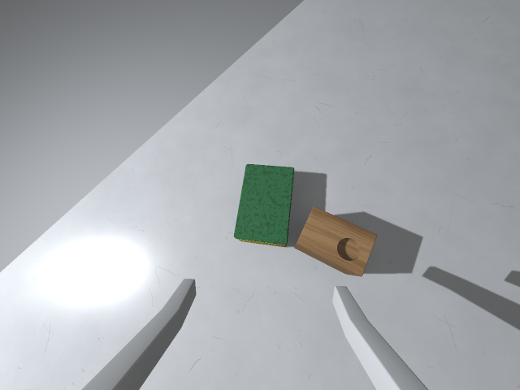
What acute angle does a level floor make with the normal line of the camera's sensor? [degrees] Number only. 71
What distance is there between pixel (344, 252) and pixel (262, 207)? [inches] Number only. 4
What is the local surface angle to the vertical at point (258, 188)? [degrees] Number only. 90
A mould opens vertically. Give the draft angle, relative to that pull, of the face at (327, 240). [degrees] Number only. 90
